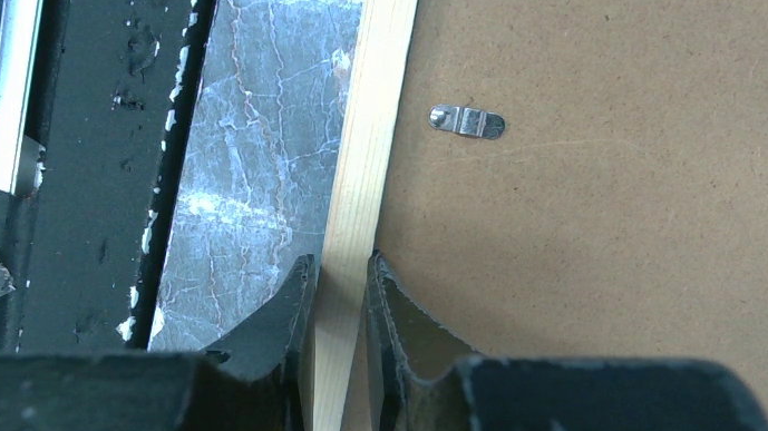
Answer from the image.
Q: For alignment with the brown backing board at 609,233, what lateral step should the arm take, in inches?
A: 3.2 inches right or so.
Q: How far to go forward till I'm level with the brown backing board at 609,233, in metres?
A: Approx. 0.007 metres.
